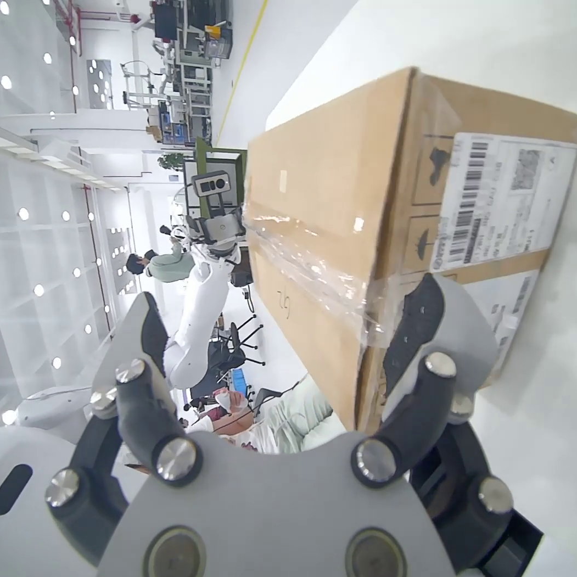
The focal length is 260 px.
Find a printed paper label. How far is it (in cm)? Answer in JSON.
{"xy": [507, 188], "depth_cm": 14.2}
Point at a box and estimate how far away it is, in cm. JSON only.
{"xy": [414, 174], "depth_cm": 11.9}
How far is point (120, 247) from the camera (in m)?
6.435
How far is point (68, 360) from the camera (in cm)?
532.1
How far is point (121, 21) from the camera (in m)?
4.713
